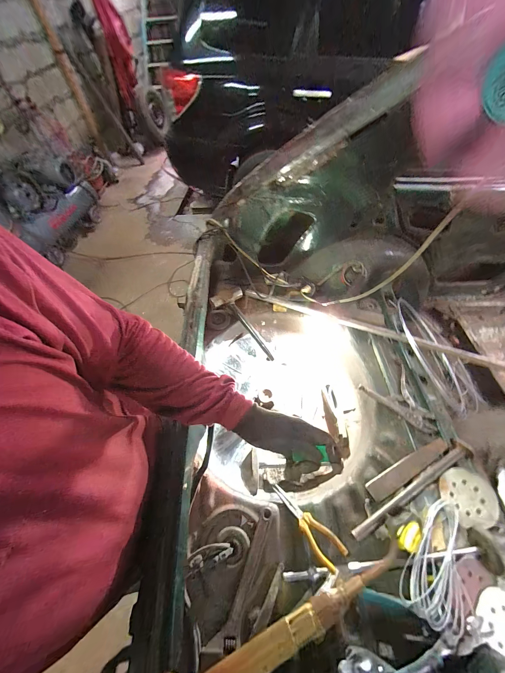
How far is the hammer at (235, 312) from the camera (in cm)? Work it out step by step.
Edges: (235, 288), (270, 360)
Actual span across the line of sight ≈ 30.3 cm
Span in pixels = √((270 − 235)² + (360 − 288)²) = 80 px
Focal length ≈ 250 px
Depth = focal length × actual span / span in pixels = 250 × 30.3 / 80 = 94.7 cm
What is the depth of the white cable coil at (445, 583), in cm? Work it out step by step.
Edges: (432, 504), (440, 634)
Actual span across the line of sight ≈ 26.4 cm
Span in pixels = √((440 − 432)² + (634 − 504)²) = 130 px
Depth = focal length × actual span / span in pixels = 250 × 26.4 / 130 = 50.8 cm
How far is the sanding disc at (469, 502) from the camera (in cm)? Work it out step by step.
Edges: (449, 469), (492, 527)
Actual span across the line of sight ≈ 17.1 cm
Span in pixels = √((492 − 449)² + (527 − 469)²) = 72 px
Depth = focal length × actual span / span in pixels = 250 × 17.1 / 72 = 59.4 cm
